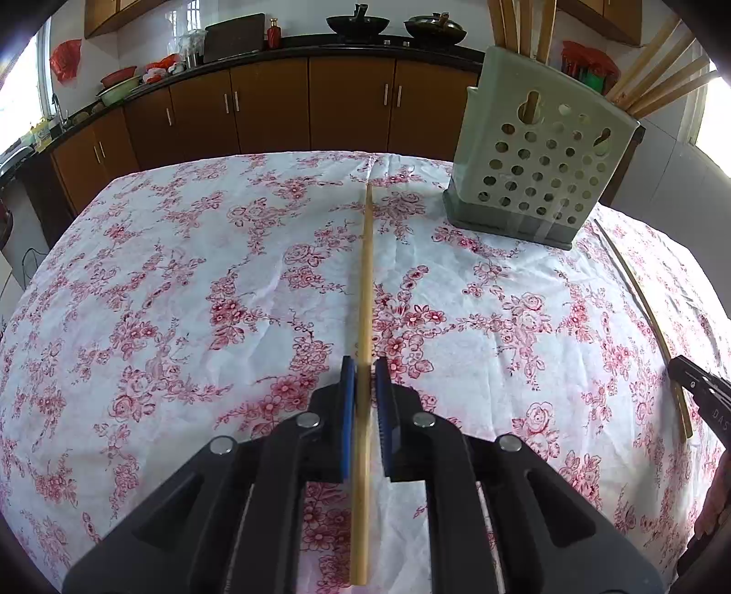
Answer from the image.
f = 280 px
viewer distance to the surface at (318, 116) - 43 inches.
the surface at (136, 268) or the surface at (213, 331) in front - The surface at (213, 331).
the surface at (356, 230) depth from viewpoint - 8 inches.
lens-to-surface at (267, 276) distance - 6 inches.
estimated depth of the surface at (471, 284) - 7 inches.
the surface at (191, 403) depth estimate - 4 inches.
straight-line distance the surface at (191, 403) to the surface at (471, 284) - 7 inches.
